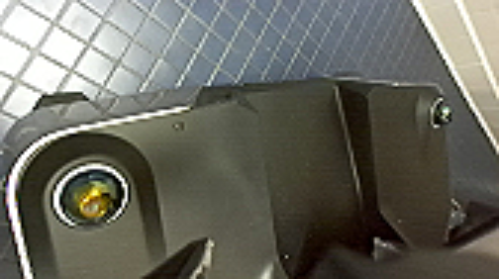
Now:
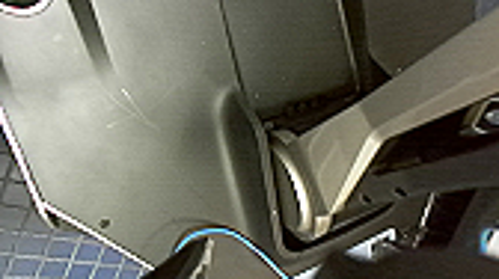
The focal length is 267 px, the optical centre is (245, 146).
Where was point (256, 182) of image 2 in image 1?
out of view
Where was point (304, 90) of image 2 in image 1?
[324, 243]
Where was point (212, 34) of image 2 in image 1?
[259, 213]
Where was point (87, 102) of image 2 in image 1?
out of view
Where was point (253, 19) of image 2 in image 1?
[285, 182]
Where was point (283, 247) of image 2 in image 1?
out of view
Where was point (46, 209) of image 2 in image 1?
out of view
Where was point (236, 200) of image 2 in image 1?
out of view
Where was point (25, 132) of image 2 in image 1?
out of view
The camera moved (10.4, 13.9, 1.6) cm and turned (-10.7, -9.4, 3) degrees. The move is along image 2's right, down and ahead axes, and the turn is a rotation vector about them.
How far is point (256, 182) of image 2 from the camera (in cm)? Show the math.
In image 1: out of view, so can't triangulate
Depth ~ 30.6 cm
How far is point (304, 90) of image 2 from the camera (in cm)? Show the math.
In image 1: (324, 243)
Lens distortion: small
With the camera's turn undone = (324, 243) rotated by (10.7, 9.4, -3) degrees = (373, 188)
Parallax in y = 188 - 90 = 98 px
Pixels from centre = 188 - 146 = 42 px
Depth = (focal length * move down - pixels from centre * move ahead) / parallax = (267 * 13.9 - 42 * 1.6) / 98 = (3711.3 - 67.2) / 98 = 3644.1 / 98 = 37.2 cm
